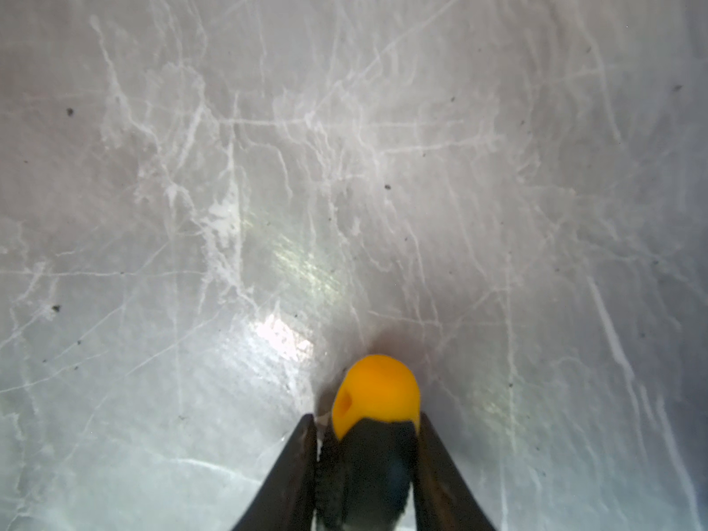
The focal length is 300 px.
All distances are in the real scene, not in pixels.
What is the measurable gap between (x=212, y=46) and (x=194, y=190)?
1.59 inches

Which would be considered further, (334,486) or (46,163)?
(46,163)

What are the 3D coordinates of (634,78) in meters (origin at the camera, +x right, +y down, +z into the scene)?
(0.076, -0.047, 0.076)

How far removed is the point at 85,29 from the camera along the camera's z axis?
9.2 cm

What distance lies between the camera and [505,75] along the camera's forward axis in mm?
80

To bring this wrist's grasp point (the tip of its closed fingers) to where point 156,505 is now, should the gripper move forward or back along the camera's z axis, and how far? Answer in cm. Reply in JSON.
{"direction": "forward", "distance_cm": 2.0}

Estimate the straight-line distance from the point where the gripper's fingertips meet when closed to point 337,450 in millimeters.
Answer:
17

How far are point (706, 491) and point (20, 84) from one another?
0.246 metres

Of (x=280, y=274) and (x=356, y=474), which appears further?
(x=280, y=274)

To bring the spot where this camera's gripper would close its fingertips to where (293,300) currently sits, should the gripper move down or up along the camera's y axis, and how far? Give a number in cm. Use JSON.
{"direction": "up", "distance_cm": 3.7}

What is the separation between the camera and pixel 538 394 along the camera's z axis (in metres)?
0.092

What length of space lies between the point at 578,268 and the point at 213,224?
112mm

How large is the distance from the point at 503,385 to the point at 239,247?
93 mm

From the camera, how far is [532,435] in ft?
0.309

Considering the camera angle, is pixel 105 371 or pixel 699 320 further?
pixel 105 371

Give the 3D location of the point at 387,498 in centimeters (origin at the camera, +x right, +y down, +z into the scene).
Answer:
(0.9, 5.4, 7.5)

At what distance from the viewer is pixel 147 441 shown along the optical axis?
112mm

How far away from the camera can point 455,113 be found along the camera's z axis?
8.3 centimetres

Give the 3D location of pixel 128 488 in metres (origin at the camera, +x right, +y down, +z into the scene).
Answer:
(-0.083, 0.077, 0.116)

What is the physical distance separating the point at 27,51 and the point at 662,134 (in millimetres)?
190

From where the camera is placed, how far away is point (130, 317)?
0.345 ft

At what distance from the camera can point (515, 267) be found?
0.087 meters

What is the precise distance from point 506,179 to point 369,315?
56 millimetres

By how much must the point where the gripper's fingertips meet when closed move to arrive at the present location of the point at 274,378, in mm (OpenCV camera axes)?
(-29, -13, 6)

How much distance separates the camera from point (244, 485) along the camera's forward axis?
110 mm
